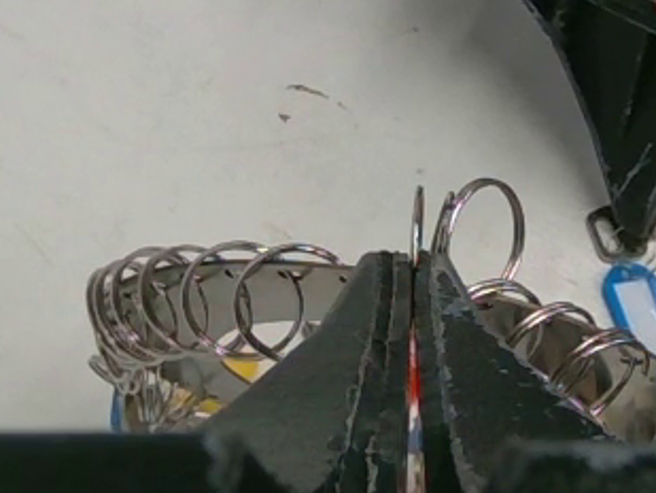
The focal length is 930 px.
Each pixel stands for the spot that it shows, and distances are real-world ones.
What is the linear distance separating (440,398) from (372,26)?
331 millimetres

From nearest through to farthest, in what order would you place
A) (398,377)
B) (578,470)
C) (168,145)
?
(578,470)
(398,377)
(168,145)

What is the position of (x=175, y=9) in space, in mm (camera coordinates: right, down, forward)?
(-66, -104, 406)

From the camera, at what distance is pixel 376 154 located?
1.213 ft

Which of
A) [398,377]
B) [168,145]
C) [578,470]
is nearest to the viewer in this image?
[578,470]

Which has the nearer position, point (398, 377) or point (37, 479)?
point (37, 479)

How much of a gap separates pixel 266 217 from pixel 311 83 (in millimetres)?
66

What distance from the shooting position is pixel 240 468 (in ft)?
0.126

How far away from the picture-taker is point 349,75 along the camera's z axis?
1.273 feet

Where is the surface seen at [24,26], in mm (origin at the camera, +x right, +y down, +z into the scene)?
(-129, -94, 402)

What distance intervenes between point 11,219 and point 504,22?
0.219 metres

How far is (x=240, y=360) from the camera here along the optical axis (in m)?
0.179

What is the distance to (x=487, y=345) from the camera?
10.2 centimetres

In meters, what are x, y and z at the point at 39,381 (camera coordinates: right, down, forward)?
(-0.097, 0.045, 0.331)

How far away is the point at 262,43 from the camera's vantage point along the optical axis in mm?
397

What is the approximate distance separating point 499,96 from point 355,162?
0.069 meters

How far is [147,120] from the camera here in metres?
0.379

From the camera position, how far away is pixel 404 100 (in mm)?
381

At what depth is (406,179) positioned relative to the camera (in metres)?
0.365

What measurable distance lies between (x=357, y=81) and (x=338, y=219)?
6.6 centimetres

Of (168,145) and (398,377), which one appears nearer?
(398,377)

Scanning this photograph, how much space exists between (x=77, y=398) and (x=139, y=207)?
0.245 feet

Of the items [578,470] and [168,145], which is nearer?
[578,470]
